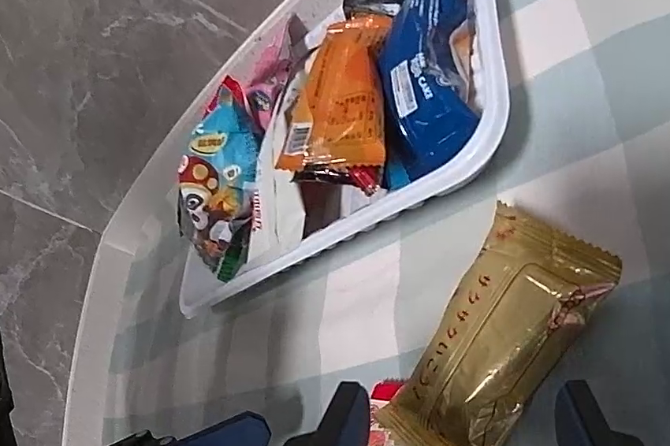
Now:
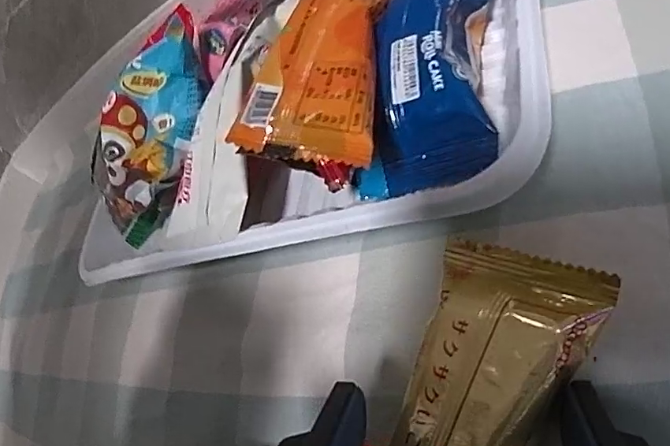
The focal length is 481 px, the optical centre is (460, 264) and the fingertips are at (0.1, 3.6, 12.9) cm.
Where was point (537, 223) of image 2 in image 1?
[528, 183]
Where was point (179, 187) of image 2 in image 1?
[252, 219]
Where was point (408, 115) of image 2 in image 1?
[413, 123]
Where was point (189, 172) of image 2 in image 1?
[258, 205]
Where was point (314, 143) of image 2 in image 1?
[341, 156]
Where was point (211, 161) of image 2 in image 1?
[273, 192]
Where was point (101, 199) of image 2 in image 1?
[191, 247]
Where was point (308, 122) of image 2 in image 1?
[335, 143]
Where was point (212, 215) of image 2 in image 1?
[280, 234]
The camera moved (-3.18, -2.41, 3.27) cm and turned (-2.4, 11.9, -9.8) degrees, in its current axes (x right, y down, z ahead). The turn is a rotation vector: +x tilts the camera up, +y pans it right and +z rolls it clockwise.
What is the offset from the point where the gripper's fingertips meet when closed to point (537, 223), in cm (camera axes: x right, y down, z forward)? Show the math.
In image 1: (528, 183)
Lens distortion: small
Without the rotation = (528, 183) rotated by (2.4, -11.9, 9.8) degrees = (443, 167)
Shift in x = 443 - 537 = -94 px
Pixels from centre = 443 - 460 = -17 px
Depth = (focal length * move right - pixels from centre * move ahead) / shift = (481 * (-3.18) - (-17) * 3.27) / (-94) = (-1529.58 - (-55.59)) / (-94) = -1473.99 / (-94) = 15.7 cm
Right of the camera = (x - centre x) * depth / focal length = (537 - 460) * 15.7 / 481 = 2.5 cm
Down from the camera = (y - centre y) * depth / focal length = (223 - 264) * 15.7 / 481 = -1.3 cm
Offset = (right, down, depth) - fingertips = (2.5, -1.3, 15.7) - (0.1, 3.6, 12.9) = (2.4, -4.9, 2.8) cm
Between the fingers? no
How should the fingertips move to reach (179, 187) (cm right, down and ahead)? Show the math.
In image 1: (252, 219)
Lens distortion: too large to triangulate
Depth ≈ 18.3 cm
Right of the camera ≈ -12.3 cm
Down from the camera ≈ -3.4 cm
Offset = (right, down, depth) - fingertips = (-12.3, -3.4, 18.3) - (0.1, 3.6, 12.9) = (-12.4, -7.0, 5.4) cm
Between the fingers? no
